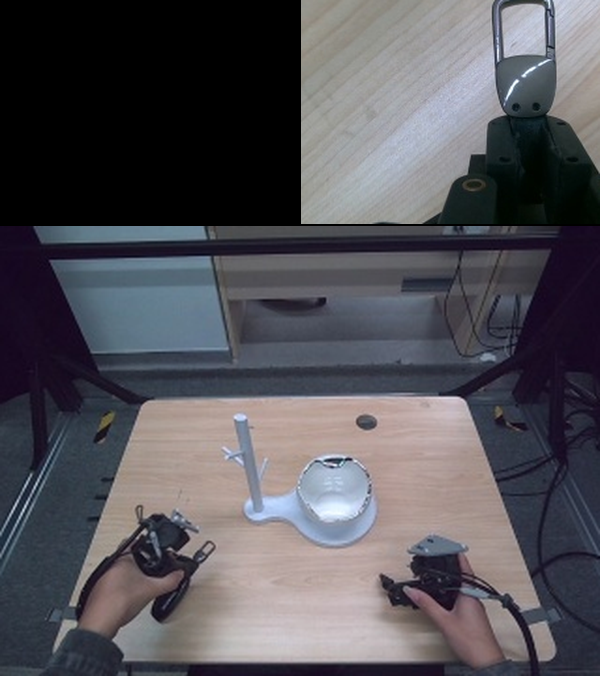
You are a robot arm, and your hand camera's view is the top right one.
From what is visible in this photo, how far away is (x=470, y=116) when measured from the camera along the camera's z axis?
15.5 cm

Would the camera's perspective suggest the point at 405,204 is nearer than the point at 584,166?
No

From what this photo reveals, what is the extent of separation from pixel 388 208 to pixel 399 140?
0.037 m

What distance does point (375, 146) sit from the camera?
163 mm

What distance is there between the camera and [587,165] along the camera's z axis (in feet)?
0.238

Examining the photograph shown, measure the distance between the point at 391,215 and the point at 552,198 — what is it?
103 millimetres

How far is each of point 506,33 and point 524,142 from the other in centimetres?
7.5

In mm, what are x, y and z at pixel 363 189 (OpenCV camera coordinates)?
(-46, 42, 162)

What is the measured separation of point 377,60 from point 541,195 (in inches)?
4.51

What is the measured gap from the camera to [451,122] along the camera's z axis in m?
0.157

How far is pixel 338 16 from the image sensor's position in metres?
0.172

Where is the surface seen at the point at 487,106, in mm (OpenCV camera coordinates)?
(20, -3, 154)

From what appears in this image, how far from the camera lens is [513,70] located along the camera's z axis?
9.4 centimetres

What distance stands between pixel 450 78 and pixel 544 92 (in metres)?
0.073

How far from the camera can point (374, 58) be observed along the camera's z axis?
0.166 m

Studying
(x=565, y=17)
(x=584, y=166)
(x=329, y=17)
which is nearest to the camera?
(x=584, y=166)

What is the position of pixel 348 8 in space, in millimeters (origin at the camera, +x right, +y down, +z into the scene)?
(-55, -57, 171)

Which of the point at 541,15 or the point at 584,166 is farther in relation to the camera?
the point at 541,15

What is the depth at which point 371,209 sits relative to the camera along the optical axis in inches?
6.32

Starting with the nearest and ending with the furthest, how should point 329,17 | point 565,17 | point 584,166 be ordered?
point 584,166 < point 565,17 < point 329,17

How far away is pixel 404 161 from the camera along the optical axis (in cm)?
15.9

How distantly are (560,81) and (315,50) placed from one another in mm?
135

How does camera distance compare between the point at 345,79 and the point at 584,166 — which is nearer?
the point at 584,166
